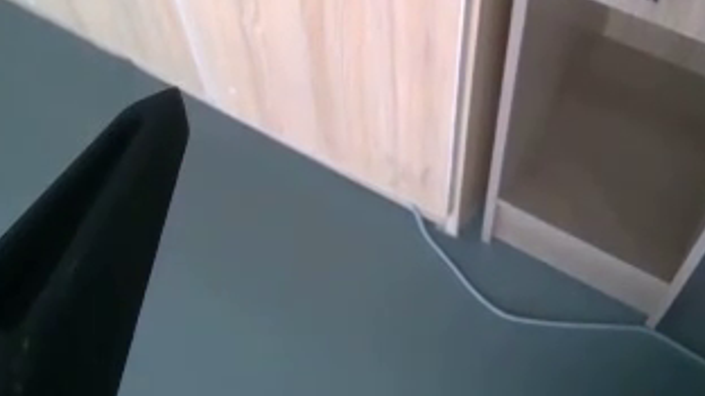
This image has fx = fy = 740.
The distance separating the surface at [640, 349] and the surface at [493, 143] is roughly 14 inches.
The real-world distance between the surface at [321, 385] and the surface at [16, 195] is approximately 22 inches.
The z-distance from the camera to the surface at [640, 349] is 42 inches.
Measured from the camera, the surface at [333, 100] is 39 inches away.
